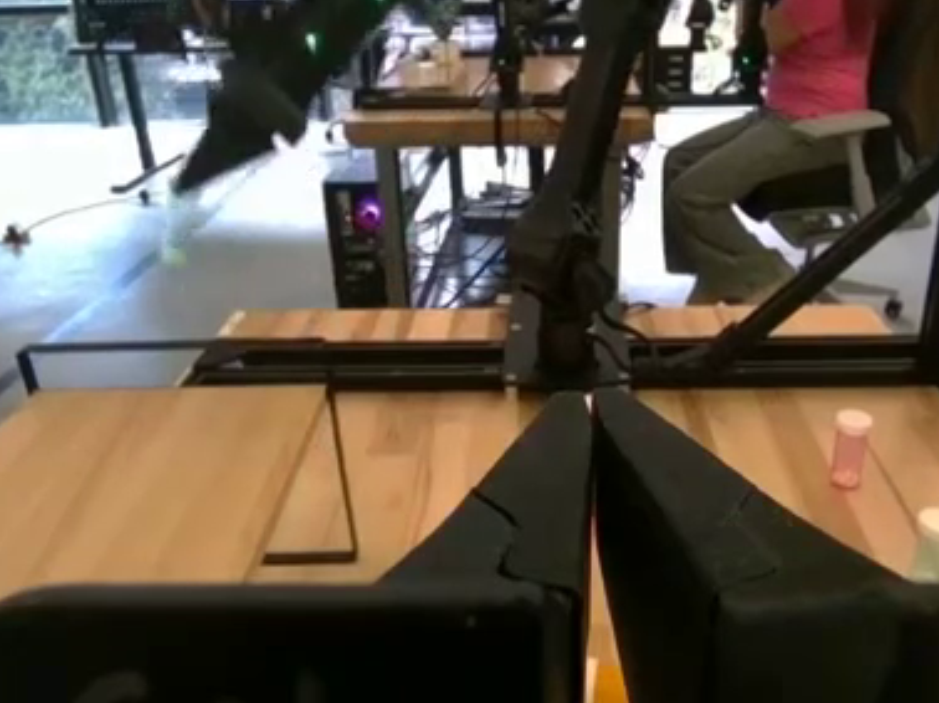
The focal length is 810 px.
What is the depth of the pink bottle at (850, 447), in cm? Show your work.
Actual size ≈ 6.4 cm
Endpoints: (845, 488), (855, 409)
Apparent size = √((855 − 845)² + (488 − 409)²) = 80 px
Depth = focal length × actual size ÷ apparent size = 810 × 6.4 ÷ 80 = 64.8 cm
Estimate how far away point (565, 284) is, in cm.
76.7
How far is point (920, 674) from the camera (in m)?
0.036
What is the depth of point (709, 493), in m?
0.074
